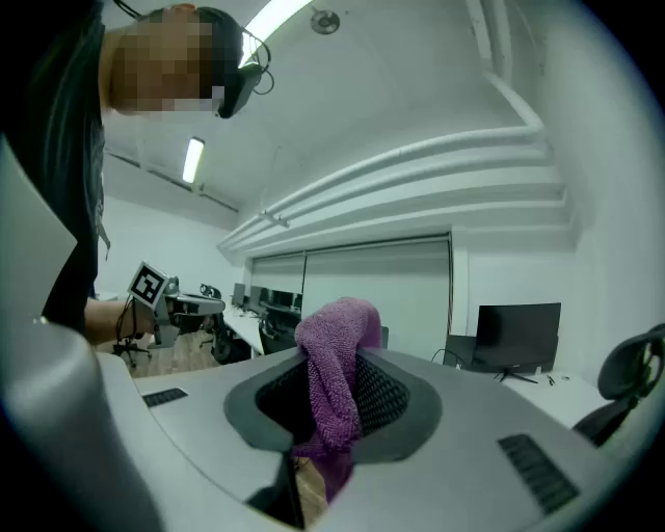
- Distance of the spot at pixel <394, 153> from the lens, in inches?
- 30.1 in.
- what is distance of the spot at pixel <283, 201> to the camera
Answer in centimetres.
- 141.1 cm.
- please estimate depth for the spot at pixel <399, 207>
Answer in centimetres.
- 126.8 cm.
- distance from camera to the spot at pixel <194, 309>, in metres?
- 0.248 m.
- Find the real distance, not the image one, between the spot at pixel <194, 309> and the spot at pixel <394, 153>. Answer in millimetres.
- 1090 mm.
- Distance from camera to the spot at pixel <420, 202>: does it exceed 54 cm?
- Yes.
